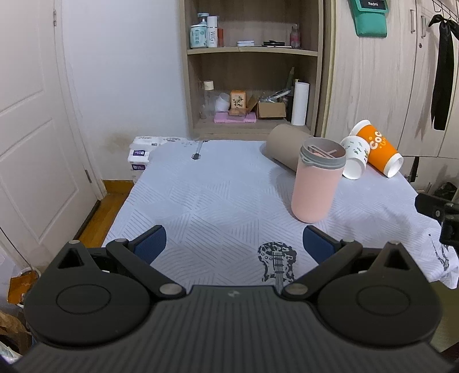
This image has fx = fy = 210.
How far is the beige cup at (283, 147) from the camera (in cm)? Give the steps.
Real size ≈ 7.5 cm
Opposite edges: (278, 161), (293, 126)
Size in the image = √((293 − 278)² + (161 − 126)²) = 38 px
Depth = focal length × real size ÷ size in the image = 210 × 7.5 ÷ 38 = 41.4 cm
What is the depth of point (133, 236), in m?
0.280
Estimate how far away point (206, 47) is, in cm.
66.5
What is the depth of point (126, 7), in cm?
77.1
